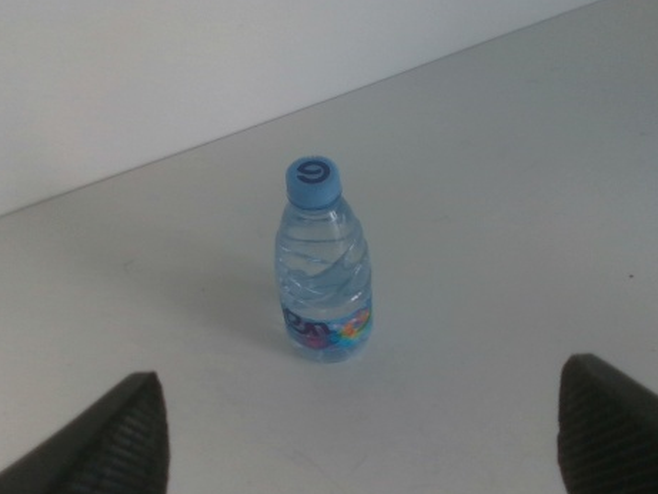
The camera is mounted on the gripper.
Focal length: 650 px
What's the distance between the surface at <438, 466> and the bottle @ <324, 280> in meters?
0.143
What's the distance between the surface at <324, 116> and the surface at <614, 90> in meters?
0.308
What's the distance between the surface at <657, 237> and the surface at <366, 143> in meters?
0.281
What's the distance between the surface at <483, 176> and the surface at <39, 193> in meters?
0.418
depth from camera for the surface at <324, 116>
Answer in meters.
0.689
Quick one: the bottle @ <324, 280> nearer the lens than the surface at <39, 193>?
Yes
